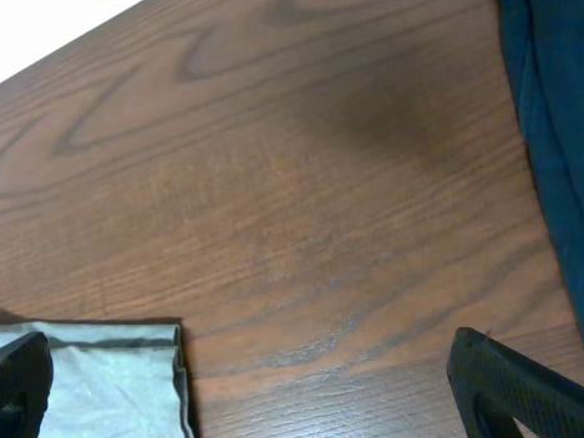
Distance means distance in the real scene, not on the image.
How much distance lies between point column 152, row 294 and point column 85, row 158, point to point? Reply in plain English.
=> About 14.1 cm, straight-line.
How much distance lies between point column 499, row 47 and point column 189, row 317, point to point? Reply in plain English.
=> About 27.4 cm, straight-line.
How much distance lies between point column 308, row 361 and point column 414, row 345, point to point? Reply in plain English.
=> About 6.6 cm, straight-line.
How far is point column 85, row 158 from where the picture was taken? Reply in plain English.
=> Around 33.9 cm.
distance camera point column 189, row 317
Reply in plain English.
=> Approximately 29.0 cm.
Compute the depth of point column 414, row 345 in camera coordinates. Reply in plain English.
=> Looks like 25.0 cm.
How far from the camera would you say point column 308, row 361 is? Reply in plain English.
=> Roughly 26.4 cm.
